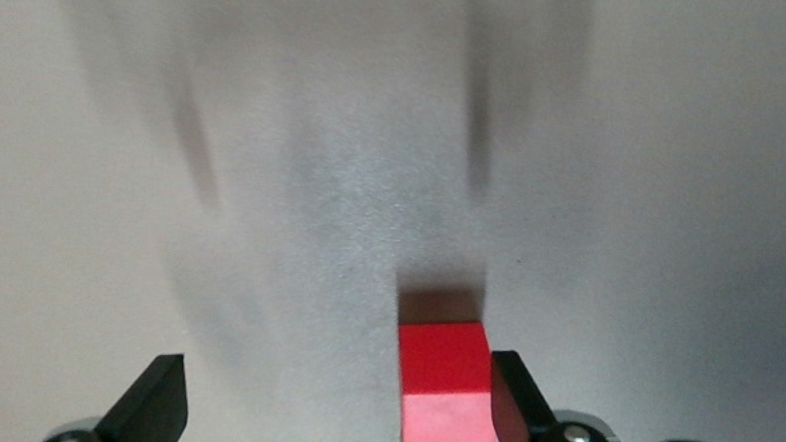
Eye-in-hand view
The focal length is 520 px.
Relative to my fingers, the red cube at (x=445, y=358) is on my right.
